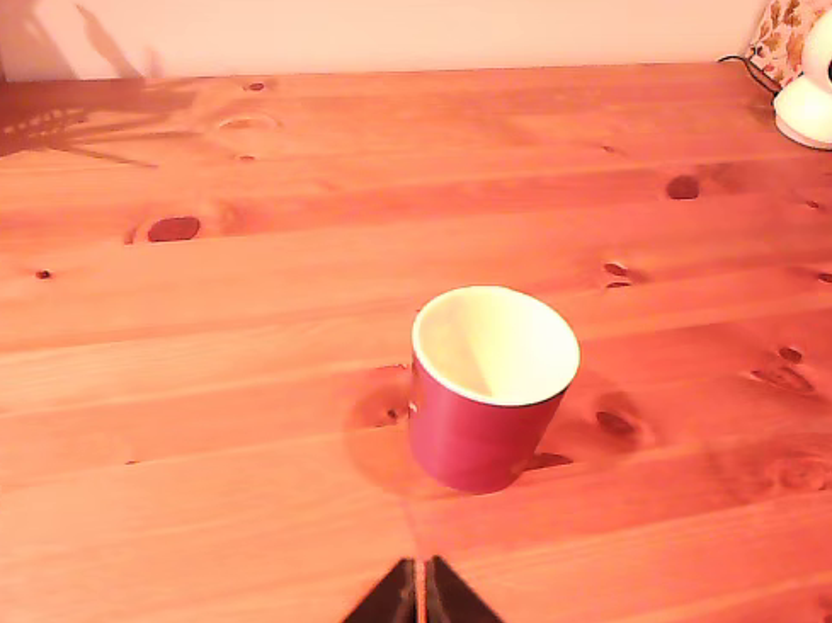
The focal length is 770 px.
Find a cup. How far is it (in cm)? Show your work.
Pixel: (494, 353)
Endpoints: (429, 474), (522, 294)
Size in pixels = √((522 − 429)² + (474 − 294)²) = 203 px
Physical size ≈ 10.8 cm
Depth = focal length × physical size / size in pixels = 770 × 10.8 / 203 = 41.0 cm
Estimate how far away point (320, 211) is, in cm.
57.6
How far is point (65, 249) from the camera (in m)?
0.517
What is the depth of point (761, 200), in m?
0.650
